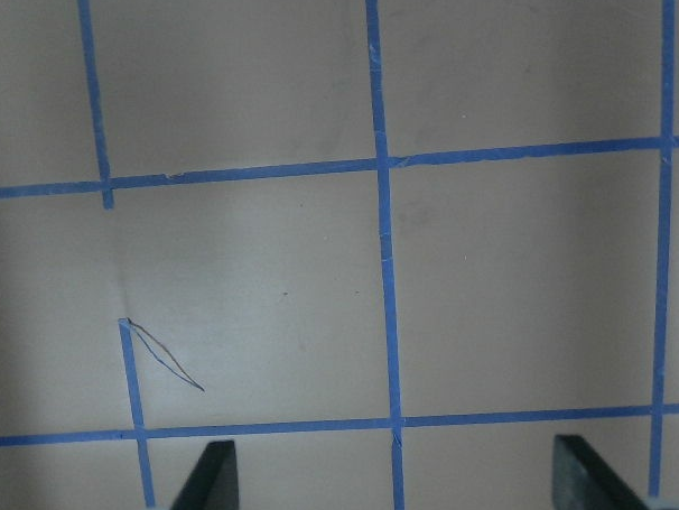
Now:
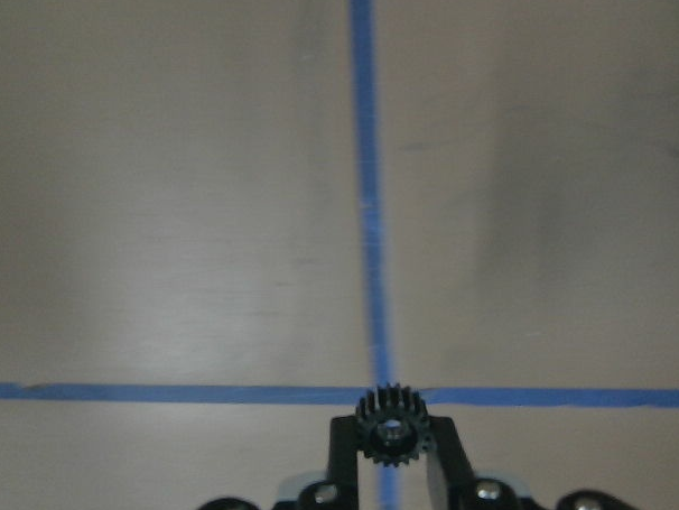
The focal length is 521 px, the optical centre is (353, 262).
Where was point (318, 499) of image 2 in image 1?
on the gripper
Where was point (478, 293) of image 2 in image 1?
[438, 96]
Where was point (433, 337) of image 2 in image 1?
[414, 126]
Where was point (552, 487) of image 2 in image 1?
[490, 216]
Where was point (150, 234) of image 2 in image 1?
[253, 75]
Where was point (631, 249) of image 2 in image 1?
[517, 65]
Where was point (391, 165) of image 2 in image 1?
[386, 26]
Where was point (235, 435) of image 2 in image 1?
[302, 199]
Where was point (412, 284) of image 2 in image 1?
[401, 94]
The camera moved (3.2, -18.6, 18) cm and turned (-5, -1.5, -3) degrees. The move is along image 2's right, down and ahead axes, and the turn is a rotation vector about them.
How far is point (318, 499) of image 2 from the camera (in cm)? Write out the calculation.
In image 1: it moves with the camera, so can't triangulate
Estimated depth ≈ 11.3 cm
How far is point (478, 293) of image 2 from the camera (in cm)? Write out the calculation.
In image 1: (438, 96)
Lens distortion: small
Corrected for the turn = (438, 96) rotated by (5, 1.5, 3) degrees = (465, 49)
Shift in y = 49 - 293 = -244 px
Pixels from centre = 49 - 262 = -213 px
Depth = (focal length · move down - pixels from centre · move ahead) / shift = (521 · (-18.6) - (-213) · 18) / (-244) = (-9690.6 - (-3834)) / (-244) = -5856.6 / (-244) = 24.0 cm
